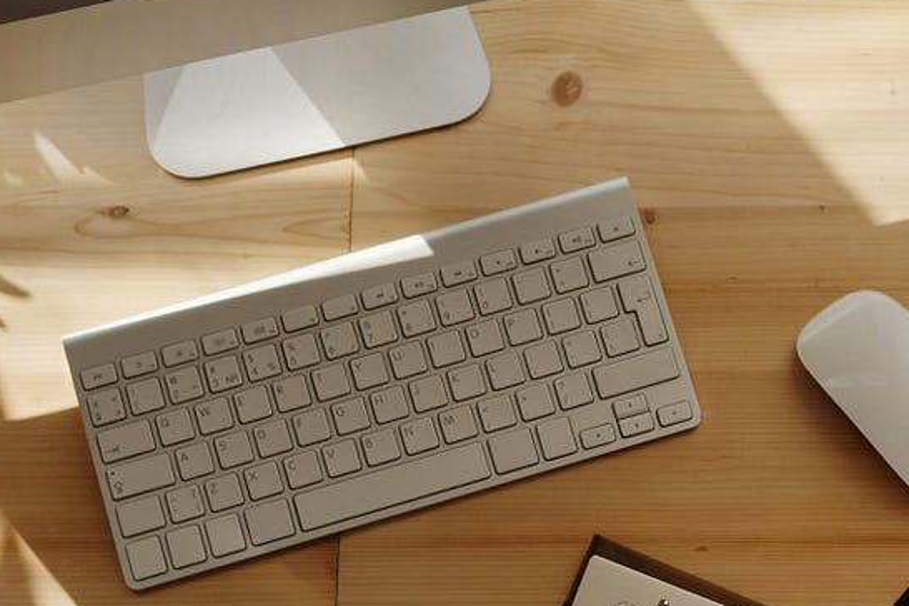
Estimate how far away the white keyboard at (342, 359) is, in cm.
71.5
